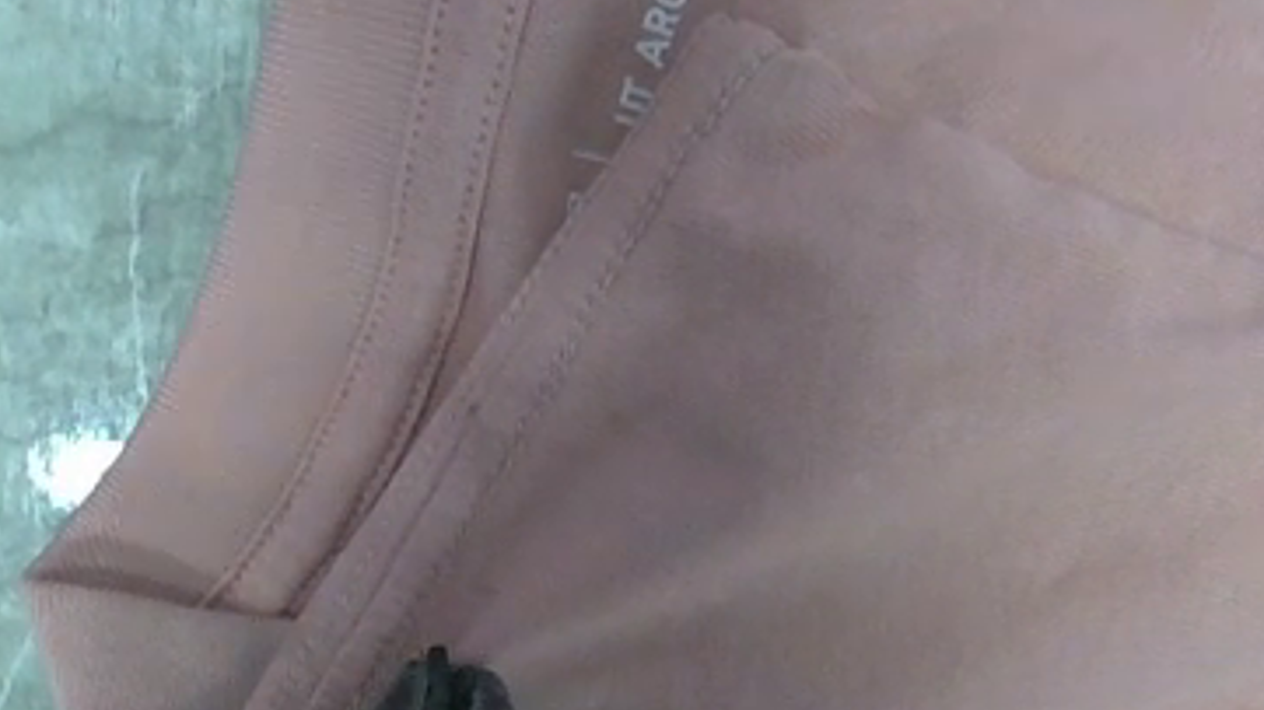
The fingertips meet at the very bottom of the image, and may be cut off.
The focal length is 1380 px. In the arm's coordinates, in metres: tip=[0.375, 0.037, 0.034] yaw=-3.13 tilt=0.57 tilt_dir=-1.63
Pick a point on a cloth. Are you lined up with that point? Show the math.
Cloth: pixel (922, 264)
Going straight down, the gripper lands at: (455, 654)
Gap right in the picture ≈ 0.051 m
Gap up in the picture ≈ 0.046 m
Picture right, in the arm's axes = (cos(yaw), sin(yaw)) = (cos(-3.13), sin(-3.13)) = (-1.000, -0.012)
Picture up, in the arm's axes = (-sin(yaw), cos(yaw)) = (0.012, -1.000)
Move = gap right × picture right + gap up × picture up = 0.051 × (-1.000, -0.012) + 0.046 × (0.012, -1.000) = (-0.050, -0.047) m
New position = tip + move = (0.375, 0.037) + (-0.050, -0.047) = (0.325, -0.010) m
Length of the move = √((-0.050)² + (-0.047)²) = 0.069 m
Lined up (within 0.02 m)? 0.069 ≥ 0.02, so no
